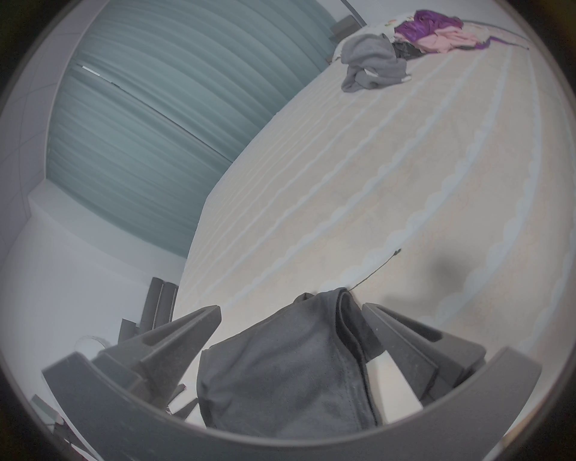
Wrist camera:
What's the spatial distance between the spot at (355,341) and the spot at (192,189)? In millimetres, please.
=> 1850 mm
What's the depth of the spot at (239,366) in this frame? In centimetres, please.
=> 16.9 cm
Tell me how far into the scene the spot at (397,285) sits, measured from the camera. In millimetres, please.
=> 115 mm
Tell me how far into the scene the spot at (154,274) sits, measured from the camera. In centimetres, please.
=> 161.3 cm
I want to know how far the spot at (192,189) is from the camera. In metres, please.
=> 1.501 m
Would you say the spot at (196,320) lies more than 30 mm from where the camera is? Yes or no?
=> yes
